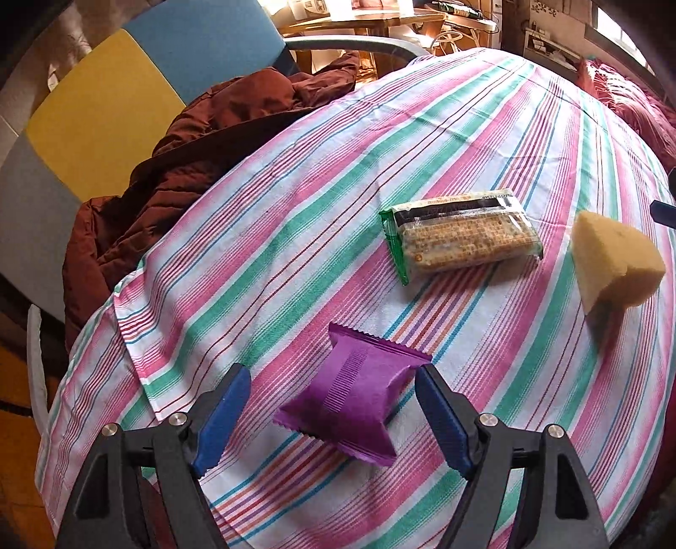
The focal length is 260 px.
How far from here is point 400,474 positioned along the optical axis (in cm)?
10.6

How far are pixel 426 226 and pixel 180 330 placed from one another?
0.591 ft

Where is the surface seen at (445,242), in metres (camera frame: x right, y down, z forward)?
(0.064, -0.030, 0.134)

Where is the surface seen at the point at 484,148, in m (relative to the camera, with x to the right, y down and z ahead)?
(0.138, -0.134, 0.178)

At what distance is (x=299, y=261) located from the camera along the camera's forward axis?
0.166 metres

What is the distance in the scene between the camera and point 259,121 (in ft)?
0.847

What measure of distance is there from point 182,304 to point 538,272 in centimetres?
25.4

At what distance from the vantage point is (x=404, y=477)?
10.6 centimetres

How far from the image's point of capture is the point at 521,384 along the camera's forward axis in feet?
0.363

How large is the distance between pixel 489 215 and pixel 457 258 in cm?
4.0

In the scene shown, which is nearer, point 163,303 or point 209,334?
point 209,334

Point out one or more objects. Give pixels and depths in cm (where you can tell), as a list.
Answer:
- yellow sponge wedge [613, 262]
- dark red jacket [203, 139]: 25.5 cm
- purple snack packet [355, 397]: 9.9 cm
- green-edged cracker pack [461, 239]: 13.3 cm

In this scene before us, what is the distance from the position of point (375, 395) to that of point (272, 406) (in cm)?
6.5

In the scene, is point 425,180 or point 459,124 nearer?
point 425,180

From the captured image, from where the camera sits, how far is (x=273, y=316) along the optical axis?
0.506ft

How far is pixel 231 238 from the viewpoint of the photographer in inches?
7.42

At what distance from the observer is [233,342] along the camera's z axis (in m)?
0.153

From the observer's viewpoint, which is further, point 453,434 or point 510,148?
point 510,148
